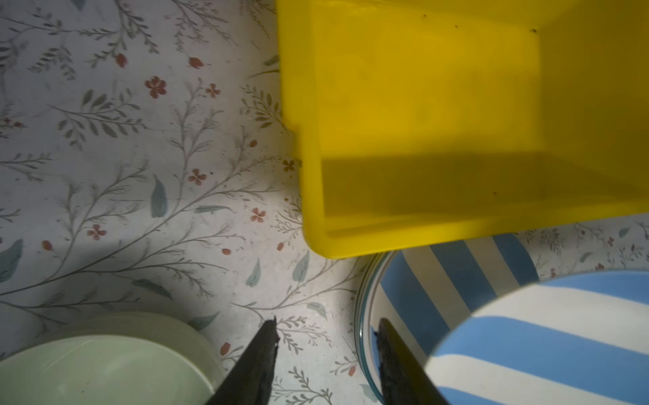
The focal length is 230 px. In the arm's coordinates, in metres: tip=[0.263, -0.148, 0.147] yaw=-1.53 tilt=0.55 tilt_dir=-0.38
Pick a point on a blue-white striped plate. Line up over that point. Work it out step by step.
Blue-white striped plate: pixel (424, 286)
Going straight down, the gripper lands at: (288, 261)
Error right in the image ≈ 0.133 m
Error up in the image ≈ -0.024 m
Image right, in the arm's axes = (cos(yaw), sin(yaw)) = (cos(-1.53), sin(-1.53)) = (0.041, -0.999)
Image up, in the arm's axes = (-sin(yaw), cos(yaw)) = (0.999, 0.041)
Move = error right × image right + error up × image up = 0.133 × (0.041, -0.999) + (-0.024) × (0.999, 0.041) = (-0.019, -0.134) m
Goal = tip + move = (0.263, -0.148) + (-0.019, -0.134) = (0.244, -0.282) m
Length of the move = √((-0.019)² + (-0.134)²) = 0.135 m
Lined up before moving (within 0.02 m)? 0.135 ≥ 0.02, so no
